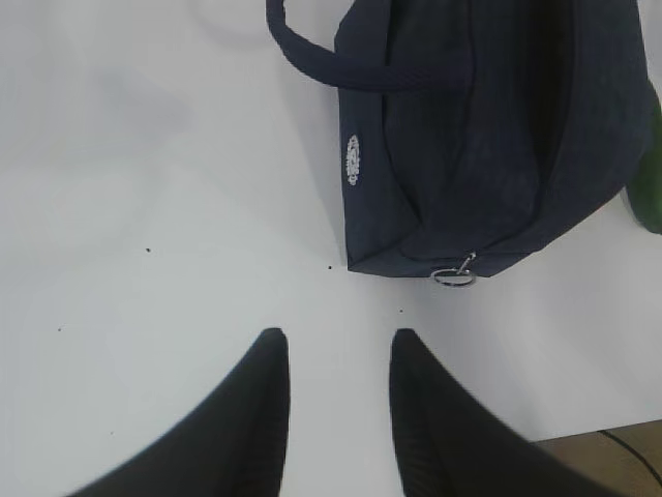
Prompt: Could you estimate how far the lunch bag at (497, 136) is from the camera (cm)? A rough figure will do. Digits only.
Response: 24

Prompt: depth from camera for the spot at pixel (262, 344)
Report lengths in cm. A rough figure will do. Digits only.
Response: 11

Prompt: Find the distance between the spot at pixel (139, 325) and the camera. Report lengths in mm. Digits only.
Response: 368

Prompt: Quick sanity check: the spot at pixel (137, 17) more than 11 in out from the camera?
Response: Yes

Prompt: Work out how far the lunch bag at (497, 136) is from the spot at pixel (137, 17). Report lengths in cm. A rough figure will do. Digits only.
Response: 34

